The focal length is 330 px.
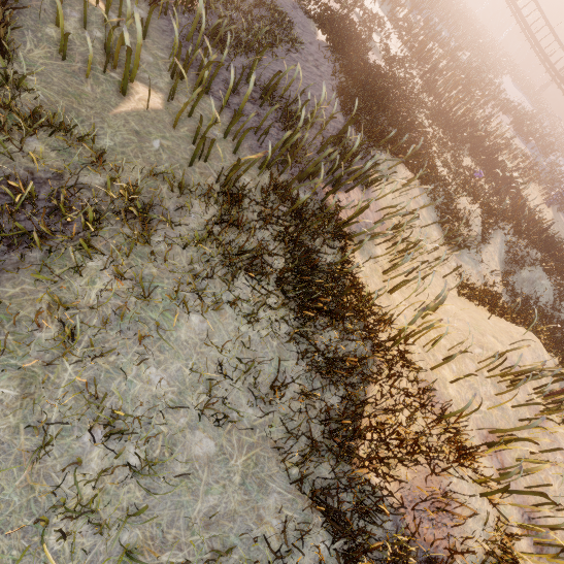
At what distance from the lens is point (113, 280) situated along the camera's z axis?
411 cm

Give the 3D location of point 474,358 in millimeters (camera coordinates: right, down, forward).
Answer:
(5051, 2008, 8465)

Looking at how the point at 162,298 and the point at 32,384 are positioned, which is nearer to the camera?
the point at 32,384

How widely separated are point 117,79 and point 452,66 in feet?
86.3

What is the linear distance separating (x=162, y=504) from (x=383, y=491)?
3283 mm

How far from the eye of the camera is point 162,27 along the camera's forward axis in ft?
24.5

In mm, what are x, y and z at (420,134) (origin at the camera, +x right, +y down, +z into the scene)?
(6638, -7032, 15772)

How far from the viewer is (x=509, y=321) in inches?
473

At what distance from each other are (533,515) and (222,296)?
7.77 m

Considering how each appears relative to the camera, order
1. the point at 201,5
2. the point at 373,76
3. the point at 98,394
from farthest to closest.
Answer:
1. the point at 373,76
2. the point at 201,5
3. the point at 98,394

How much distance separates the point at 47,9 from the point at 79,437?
6.93m

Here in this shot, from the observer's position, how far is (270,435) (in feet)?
15.7

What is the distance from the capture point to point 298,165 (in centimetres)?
794

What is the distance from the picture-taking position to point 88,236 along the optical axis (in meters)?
4.02

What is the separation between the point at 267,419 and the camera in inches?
196

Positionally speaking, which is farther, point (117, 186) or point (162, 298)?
point (117, 186)

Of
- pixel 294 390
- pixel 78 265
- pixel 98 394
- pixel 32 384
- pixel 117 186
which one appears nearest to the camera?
pixel 32 384

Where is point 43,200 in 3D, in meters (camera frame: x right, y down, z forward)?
(-2.94, -1.00, 4.18)

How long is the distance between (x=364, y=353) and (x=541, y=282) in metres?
13.6

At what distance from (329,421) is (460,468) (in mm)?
2471

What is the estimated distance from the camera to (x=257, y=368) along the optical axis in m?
5.22

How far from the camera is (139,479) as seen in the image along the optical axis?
3.53 meters

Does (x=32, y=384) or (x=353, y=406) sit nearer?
(x=32, y=384)
